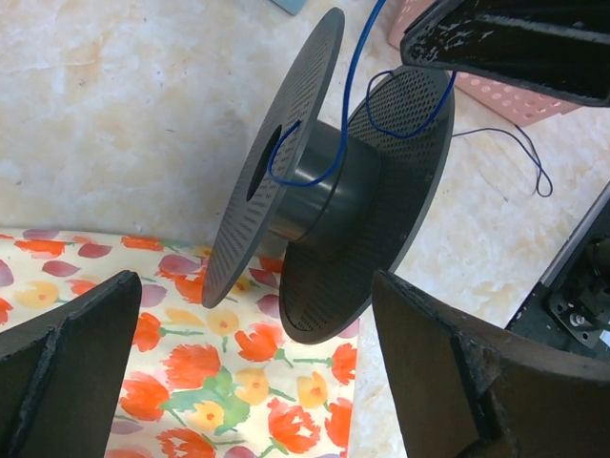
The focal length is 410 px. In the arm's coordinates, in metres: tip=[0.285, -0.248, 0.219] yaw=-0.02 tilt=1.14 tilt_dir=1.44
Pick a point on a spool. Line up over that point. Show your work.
Spool: at (324, 187)
Spot straight below the gripper: (222, 300)
Gap right in the picture ≈ 0.058 m
Gap up in the picture ≈ 0.066 m
Picture right, in the arm's axes = (cos(yaw), sin(yaw)) = (cos(-0.02), sin(-0.02)) = (1.000, -0.020)
Picture up, in the arm's axes = (-sin(yaw), cos(yaw)) = (0.020, 1.000)
Move = gap right * picture right + gap up * picture up = 0.058 * (1.000, -0.020) + 0.066 * (0.020, 1.000) = (0.059, 0.065) m
Goal = tip + move = (0.285, -0.248) + (0.059, 0.065) = (0.344, -0.183) m
Distance to move = sqrt(0.059^2 + 0.065^2) = 0.088 m
Lined up before the move (within 0.02 m)? 0.088 >= 0.02, so no
